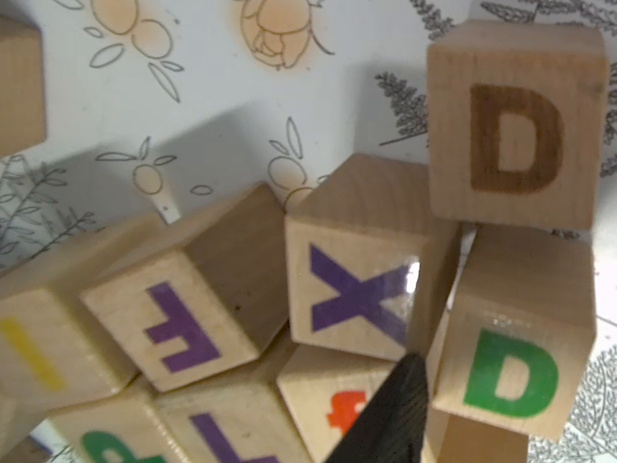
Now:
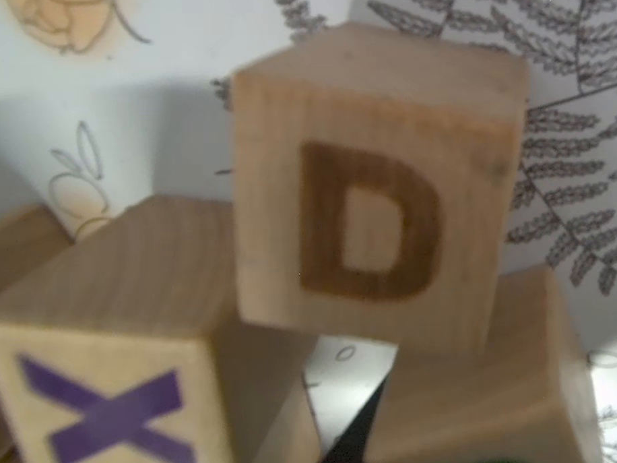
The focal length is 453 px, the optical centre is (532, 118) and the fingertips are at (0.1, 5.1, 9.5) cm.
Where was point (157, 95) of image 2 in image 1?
[339, 91]
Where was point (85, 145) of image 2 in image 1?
[292, 134]
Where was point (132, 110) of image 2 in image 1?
[323, 104]
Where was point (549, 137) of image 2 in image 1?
out of view
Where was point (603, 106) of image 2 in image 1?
out of view
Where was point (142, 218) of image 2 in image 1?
[356, 165]
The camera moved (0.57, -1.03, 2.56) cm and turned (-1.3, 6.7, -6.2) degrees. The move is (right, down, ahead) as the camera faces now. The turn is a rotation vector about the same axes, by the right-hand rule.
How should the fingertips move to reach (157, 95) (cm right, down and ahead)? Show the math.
Same point in image 1: (339, 91)
Lens distortion: small
Corrected for the turn = (339, 91) rotated by (1.3, -6.7, 6.2) degrees = (277, 54)
Parallax in x = 277 - 157 = 120 px
Pixels from centre = 277 - 532 = -255 px
Depth = (focal length * move right - pixels from centre * move ahead) / parallax = (453 * 0.57 - (-255) * 2.56) / 120 = (258.21 - (-652.8)) / 120 = 911.01 / 120 = 7.6 cm
Right of the camera = (x - centre x) * depth / focal length = (157 - 532) * 7.6 / 453 = -6.3 cm
Down from the camera = (y - centre y) * depth / focal length = (95 - 118) * 7.6 / 453 = -0.4 cm
From the fingertips = (right, down, depth) - fingertips = (-6.3, -0.4, 7.6) - (0.1, 5.1, 9.5) = (-6.4, -5.5, -1.9) cm
Would the fingertips close on that exact spot? no
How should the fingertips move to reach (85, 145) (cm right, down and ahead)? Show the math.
Same point in image 1: (292, 134)
Lens distortion: small
Corrected for the turn = (292, 134) rotated by (1.3, -6.7, 6.2) degrees = (220, 94)
Parallax in x = 220 - 85 = 135 px
Pixels from centre = 220 - 532 = -312 px
Depth = (focal length * move right - pixels from centre * move ahead) / parallax = (453 * 0.57 - (-312) * 2.56) / 135 = (258.21 - (-798.72)) / 135 = 1056.93 / 135 = 7.8 cm
Right of the camera = (x - centre x) * depth / focal length = (85 - 532) * 7.8 / 453 = -7.7 cm
Down from the camera = (y - centre y) * depth / focal length = (145 - 118) * 7.8 / 453 = 0.5 cm
From the fingertips = (right, down, depth) - fingertips = (-7.7, 0.5, 7.8) - (0.1, 5.1, 9.5) = (-7.8, -4.6, -1.7) cm
Would the fingertips close on that exact spot? no
